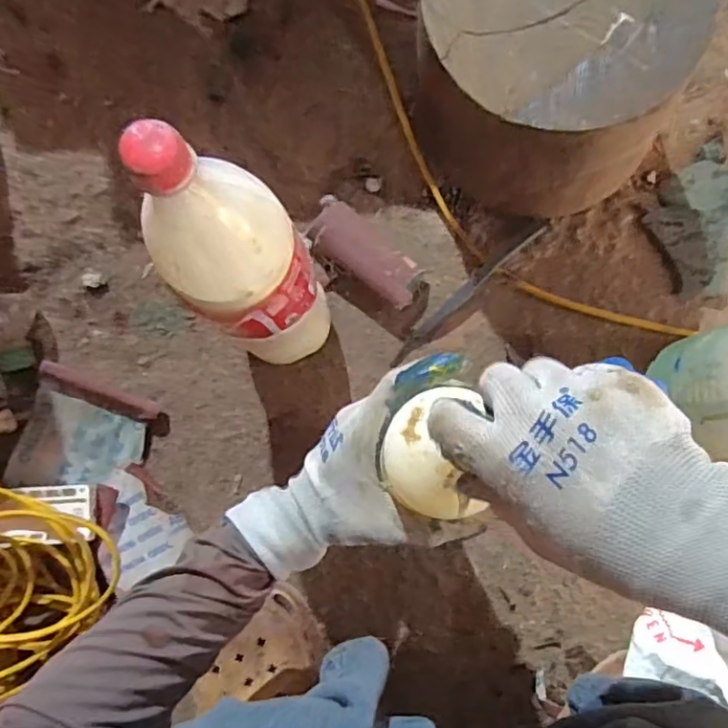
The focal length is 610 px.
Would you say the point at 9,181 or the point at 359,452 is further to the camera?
the point at 9,181

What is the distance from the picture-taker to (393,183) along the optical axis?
643 millimetres

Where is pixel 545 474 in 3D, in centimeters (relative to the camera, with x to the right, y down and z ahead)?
(7.2, 4.4, 22.6)

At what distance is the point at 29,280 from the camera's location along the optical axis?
63.8 centimetres

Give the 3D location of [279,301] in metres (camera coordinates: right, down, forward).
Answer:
(-0.054, -0.039, 0.443)

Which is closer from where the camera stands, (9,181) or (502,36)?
(502,36)

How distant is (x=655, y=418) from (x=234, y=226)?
0.260 meters

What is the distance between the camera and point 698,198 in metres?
0.614

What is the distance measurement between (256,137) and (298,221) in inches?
3.58

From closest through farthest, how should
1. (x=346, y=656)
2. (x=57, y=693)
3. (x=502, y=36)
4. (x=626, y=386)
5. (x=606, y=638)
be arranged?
1. (x=626, y=386)
2. (x=57, y=693)
3. (x=346, y=656)
4. (x=502, y=36)
5. (x=606, y=638)

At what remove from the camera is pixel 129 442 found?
0.605 m

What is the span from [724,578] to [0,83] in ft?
2.369

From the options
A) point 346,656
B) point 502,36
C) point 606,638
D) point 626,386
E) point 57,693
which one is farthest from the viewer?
point 606,638

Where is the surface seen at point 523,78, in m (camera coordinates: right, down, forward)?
(0.130, -0.220, 0.493)

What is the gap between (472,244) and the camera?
2.040ft

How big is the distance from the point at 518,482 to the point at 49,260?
556mm

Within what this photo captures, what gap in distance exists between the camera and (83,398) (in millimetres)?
607

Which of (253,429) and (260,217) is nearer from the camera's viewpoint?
(260,217)

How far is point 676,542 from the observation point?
203 mm

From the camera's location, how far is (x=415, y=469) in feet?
1.092

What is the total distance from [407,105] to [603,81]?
0.708ft

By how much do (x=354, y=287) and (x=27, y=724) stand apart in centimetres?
43.4

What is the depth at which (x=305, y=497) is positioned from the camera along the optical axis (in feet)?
1.283
